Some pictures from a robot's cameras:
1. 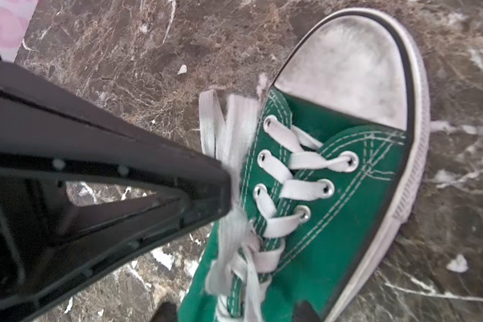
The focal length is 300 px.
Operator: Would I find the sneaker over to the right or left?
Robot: right
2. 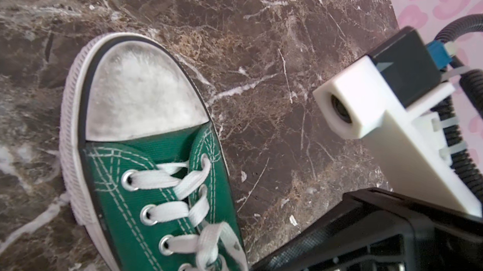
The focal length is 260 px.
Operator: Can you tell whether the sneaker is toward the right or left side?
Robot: left
